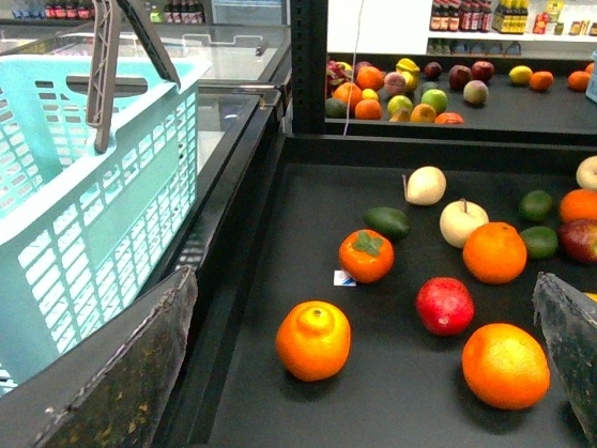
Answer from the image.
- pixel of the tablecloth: No tablecloth in this image.
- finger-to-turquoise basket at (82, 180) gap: 0.247m.
